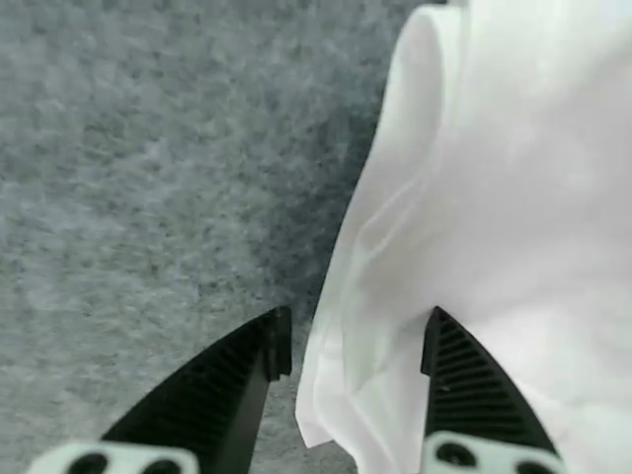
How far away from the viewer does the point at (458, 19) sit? 7.6 cm
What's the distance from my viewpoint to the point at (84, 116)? 8.5 cm
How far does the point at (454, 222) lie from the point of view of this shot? 10.2 cm
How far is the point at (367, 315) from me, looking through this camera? 11.6 cm
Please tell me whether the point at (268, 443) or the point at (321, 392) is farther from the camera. the point at (268, 443)
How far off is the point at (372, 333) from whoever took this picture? 11.9 cm
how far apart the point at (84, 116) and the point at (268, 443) 13.0 cm
